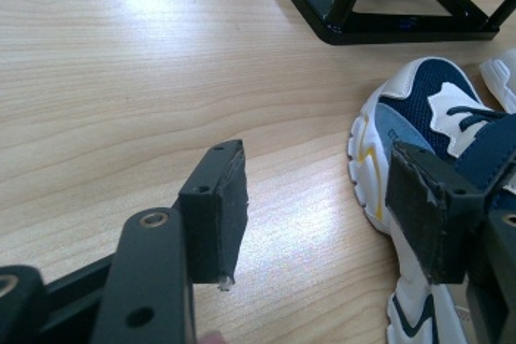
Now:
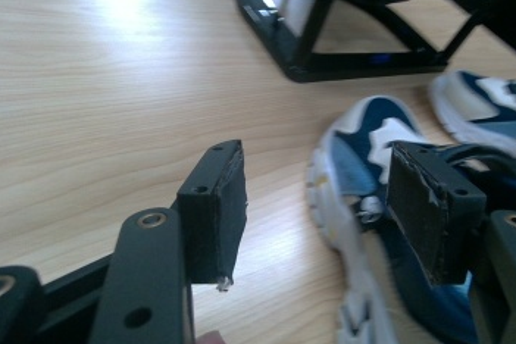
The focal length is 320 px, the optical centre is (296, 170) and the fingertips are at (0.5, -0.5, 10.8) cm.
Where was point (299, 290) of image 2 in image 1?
[341, 277]
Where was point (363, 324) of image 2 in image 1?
[422, 322]
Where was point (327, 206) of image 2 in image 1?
[372, 182]
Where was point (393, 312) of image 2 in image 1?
[461, 310]
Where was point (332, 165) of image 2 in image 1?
[378, 135]
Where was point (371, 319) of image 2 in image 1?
[434, 318]
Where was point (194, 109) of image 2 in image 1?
[220, 69]
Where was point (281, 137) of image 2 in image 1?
[317, 103]
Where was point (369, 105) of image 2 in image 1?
[421, 67]
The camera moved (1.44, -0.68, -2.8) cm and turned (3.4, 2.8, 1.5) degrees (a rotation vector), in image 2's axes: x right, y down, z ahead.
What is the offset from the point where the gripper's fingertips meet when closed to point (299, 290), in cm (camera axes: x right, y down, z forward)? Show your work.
In image 1: (341, 277)
Lens distortion: small
With the camera's turn undone = (341, 277) rotated by (-3.4, -2.8, -1.5) degrees = (329, 297)
Disparity in x = 329 - 299 = 30 px
Pixels from centre = 329 - 296 = 33 px
Depth = (focal length * move right - pixels from centre * move ahead) / disparity = (320 * 1.44 - 33 * (-2.8)) / 30 = (460.8 - (-92.4)) / 30 = 553.2 / 30 = 18.4 cm
Right of the camera = (x - centre x) * depth / focal length = (299 - 296) * 18.4 / 320 = 0.2 cm
Down from the camera = (y - centre y) * depth / focal length = (290 - 170) * 18.4 / 320 = 6.9 cm
Offset = (right, down, depth) - fingertips = (0.2, 6.9, 18.4) - (0.5, -0.5, 10.8) = (-0.3, 7.4, 7.6) cm
Would the fingertips close on that exact spot? no
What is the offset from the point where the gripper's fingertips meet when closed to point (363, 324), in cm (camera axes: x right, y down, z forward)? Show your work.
In image 1: (422, 322)
Lens distortion: small
With the camera's turn undone = (422, 322) rotated by (-3.4, -2.8, -1.5) degrees = (412, 340)
Disparity in x = 412 - 363 = 49 px
Pixels from centre = 412 - 296 = 116 px
Depth = (focal length * move right - pixels from centre * move ahead) / disparity = (320 * 1.44 - 116 * (-2.8)) / 49 = (460.8 - (-324.8)) / 49 = 785.6 / 49 = 16.0 cm
Right of the camera = (x - centre x) * depth / focal length = (363 - 296) * 16.0 / 320 = 3.4 cm
Down from the camera = (y - centre y) * depth / focal length = (324 - 170) * 16.0 / 320 = 7.7 cm
Offset = (right, down, depth) - fingertips = (3.4, 7.7, 16.0) - (0.5, -0.5, 10.8) = (2.9, 8.2, 5.2) cm
Would the fingertips close on that exact spot? no
